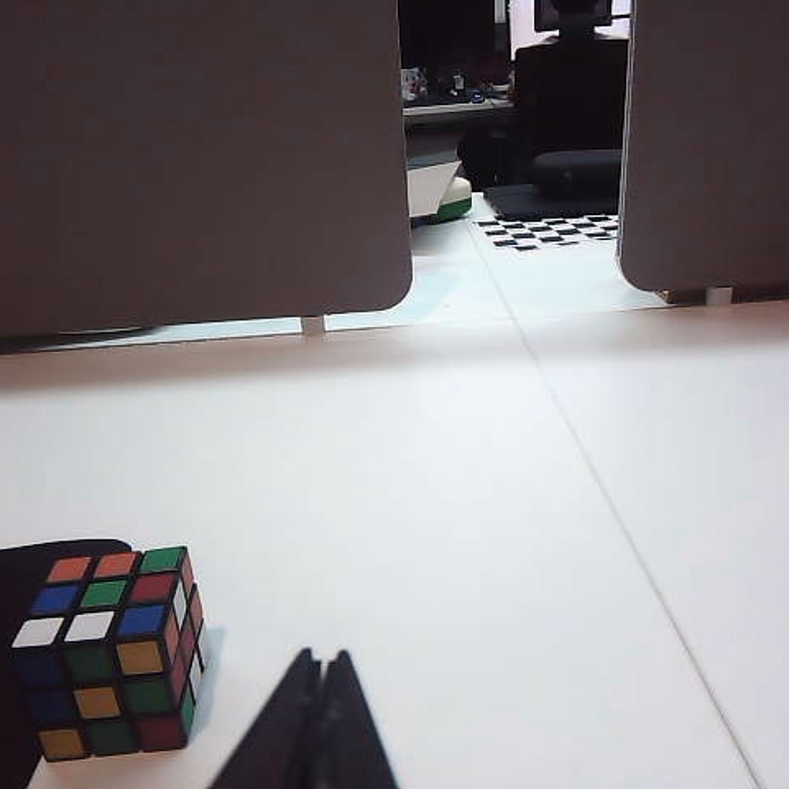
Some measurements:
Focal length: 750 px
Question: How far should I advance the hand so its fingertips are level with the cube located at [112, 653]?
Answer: 12.3cm

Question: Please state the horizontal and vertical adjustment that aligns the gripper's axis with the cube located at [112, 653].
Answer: left: 9.9cm and down: 14.6cm

